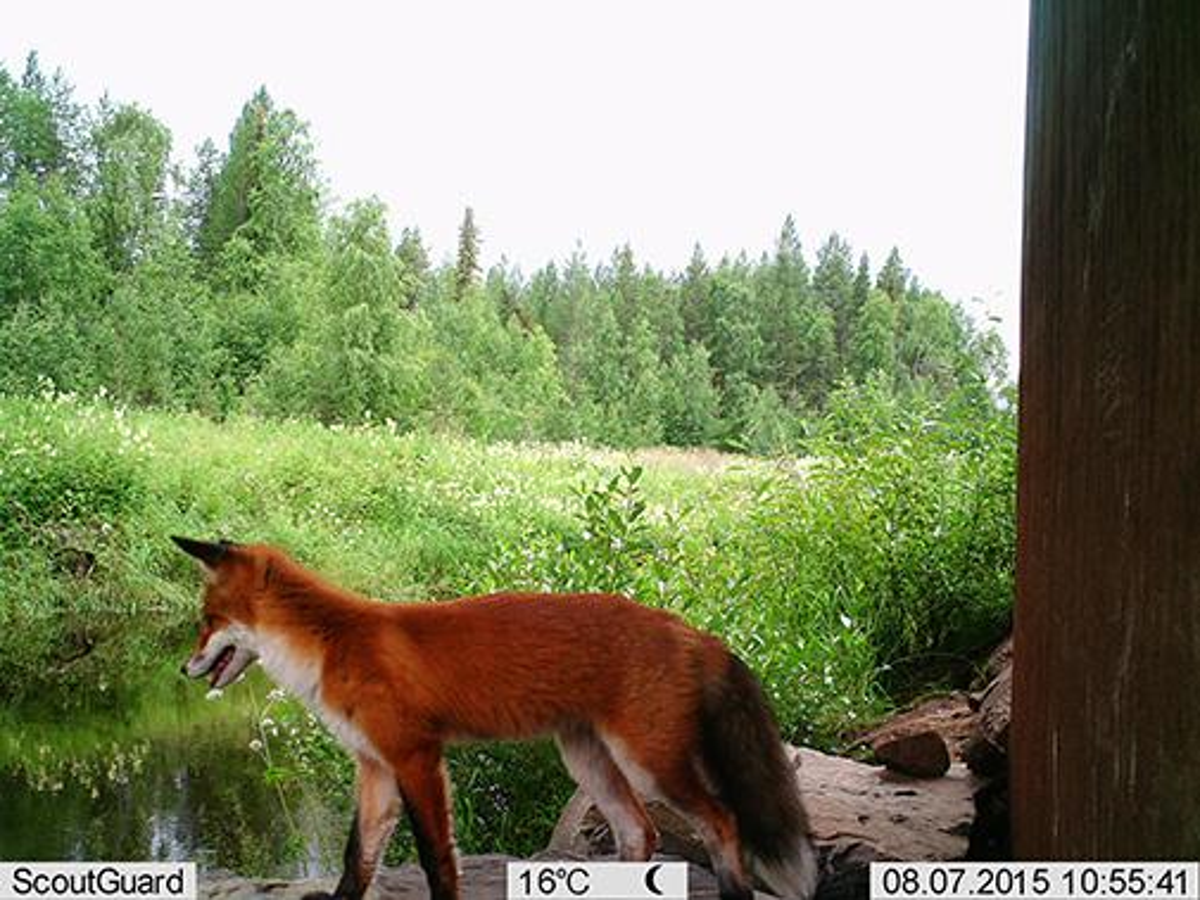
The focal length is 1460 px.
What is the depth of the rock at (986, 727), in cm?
222.3
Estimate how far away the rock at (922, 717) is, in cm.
300.2
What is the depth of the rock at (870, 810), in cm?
213.5
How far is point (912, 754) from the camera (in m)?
2.32
